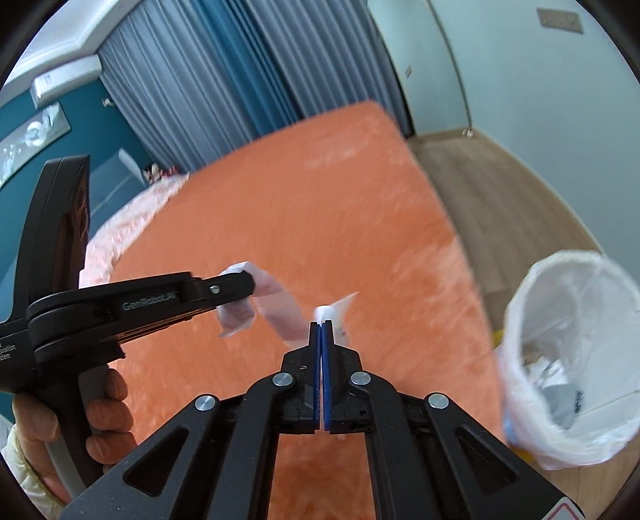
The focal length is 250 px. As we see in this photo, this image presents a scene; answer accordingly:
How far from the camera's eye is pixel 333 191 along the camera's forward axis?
1.789ft

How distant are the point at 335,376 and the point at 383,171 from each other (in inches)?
20.94

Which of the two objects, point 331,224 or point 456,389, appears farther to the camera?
point 331,224

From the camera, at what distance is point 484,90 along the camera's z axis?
3.366 feet

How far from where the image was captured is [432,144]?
1.57 m

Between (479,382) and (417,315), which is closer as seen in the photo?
(479,382)

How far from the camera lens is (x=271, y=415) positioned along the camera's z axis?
0.207 feet

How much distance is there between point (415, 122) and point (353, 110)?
822mm

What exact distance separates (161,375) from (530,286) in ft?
1.89

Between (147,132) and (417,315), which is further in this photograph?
(147,132)

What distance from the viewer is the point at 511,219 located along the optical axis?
2.829 ft

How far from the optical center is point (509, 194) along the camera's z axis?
955mm

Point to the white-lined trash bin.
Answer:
(568,360)

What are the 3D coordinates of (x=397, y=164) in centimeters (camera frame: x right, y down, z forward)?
(18.0, -24.5, 53.2)

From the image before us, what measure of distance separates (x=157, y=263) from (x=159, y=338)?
1.292 ft

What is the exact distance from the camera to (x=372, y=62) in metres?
1.30

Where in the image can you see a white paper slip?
[334,310]

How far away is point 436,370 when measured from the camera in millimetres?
220

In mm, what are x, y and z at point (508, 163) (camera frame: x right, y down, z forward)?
(1152, -648, 1098)
